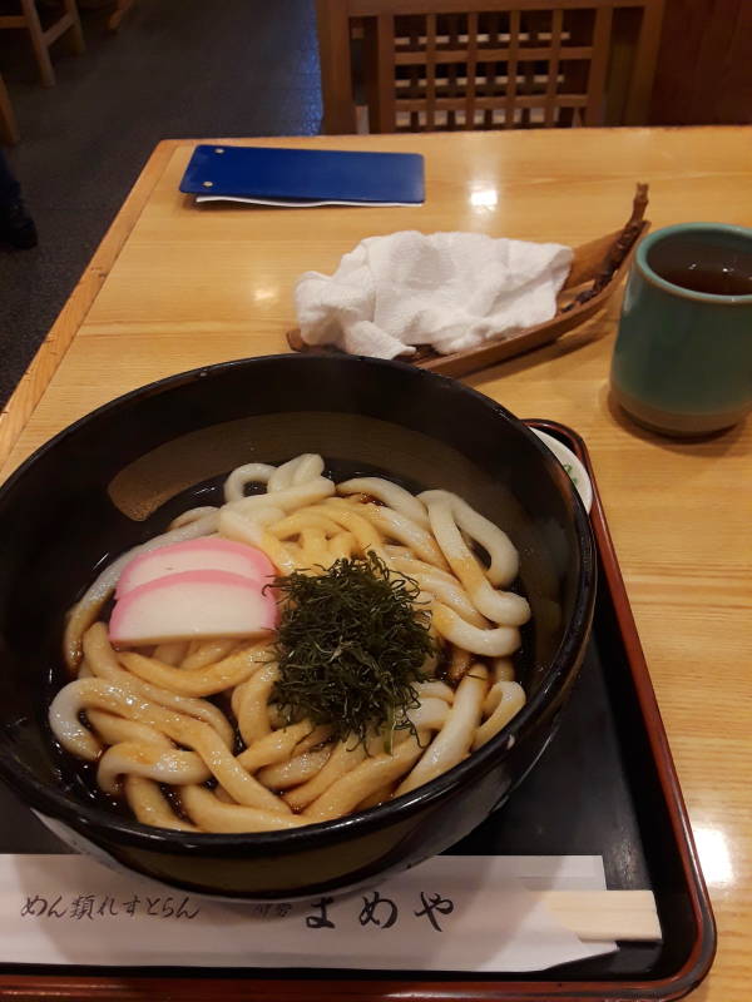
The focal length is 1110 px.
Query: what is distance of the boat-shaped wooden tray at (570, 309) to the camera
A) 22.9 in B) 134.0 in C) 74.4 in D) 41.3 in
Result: A
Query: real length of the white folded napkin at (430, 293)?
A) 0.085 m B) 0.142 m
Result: B
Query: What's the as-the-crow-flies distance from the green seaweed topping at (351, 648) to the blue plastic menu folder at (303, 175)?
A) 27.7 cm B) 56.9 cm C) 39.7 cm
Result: C
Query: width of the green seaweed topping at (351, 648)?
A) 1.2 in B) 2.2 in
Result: B
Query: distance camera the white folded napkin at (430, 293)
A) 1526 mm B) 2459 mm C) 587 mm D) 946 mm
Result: C
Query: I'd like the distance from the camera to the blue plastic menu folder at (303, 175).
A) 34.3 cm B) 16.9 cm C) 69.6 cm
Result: C
